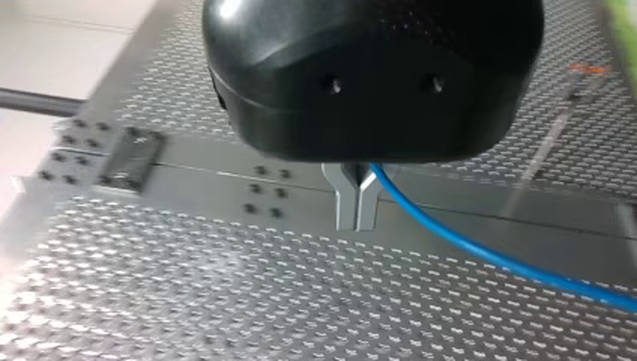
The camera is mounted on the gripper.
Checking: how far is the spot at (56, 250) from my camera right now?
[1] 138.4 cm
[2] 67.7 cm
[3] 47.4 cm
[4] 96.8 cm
[3]

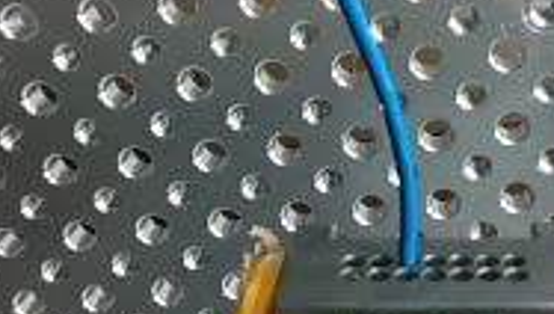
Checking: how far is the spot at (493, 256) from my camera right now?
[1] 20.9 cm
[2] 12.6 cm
[2]

